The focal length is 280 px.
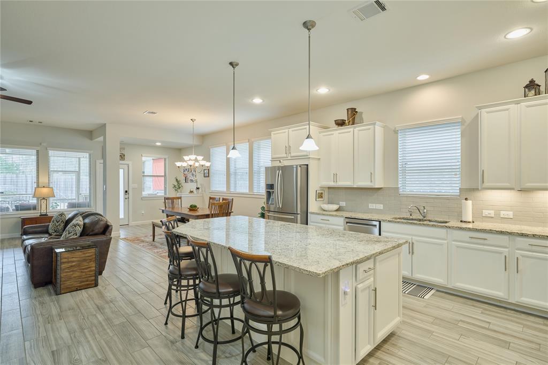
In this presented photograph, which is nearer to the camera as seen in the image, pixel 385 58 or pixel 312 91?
pixel 385 58

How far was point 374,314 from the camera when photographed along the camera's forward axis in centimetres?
219

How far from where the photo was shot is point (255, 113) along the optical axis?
593 centimetres

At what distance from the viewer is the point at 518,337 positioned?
253 cm

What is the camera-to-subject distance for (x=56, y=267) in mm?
3582

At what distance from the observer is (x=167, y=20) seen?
2.55 meters

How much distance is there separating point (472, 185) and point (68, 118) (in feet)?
26.2

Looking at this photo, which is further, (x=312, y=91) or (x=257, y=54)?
(x=312, y=91)

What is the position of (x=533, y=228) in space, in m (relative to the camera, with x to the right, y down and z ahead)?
(2.99, 0.53, 3.19)

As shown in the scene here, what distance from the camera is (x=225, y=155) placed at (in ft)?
26.0

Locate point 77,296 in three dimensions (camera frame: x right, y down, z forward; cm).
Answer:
(-245, 142, 346)

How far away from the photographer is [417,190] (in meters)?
4.24

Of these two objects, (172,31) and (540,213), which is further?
(540,213)

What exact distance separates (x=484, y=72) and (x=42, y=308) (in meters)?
6.11

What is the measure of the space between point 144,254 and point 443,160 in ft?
17.8

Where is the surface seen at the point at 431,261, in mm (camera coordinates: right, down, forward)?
(2024, 1024, 3580)

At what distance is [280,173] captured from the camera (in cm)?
519

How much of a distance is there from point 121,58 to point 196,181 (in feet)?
19.6

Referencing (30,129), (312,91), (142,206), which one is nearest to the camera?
(312,91)

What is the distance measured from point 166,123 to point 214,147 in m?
1.66

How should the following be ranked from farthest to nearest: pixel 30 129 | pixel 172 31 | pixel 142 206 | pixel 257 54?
pixel 142 206 → pixel 30 129 → pixel 257 54 → pixel 172 31

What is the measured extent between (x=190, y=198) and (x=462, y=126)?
6955 mm

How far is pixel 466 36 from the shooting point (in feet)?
9.30
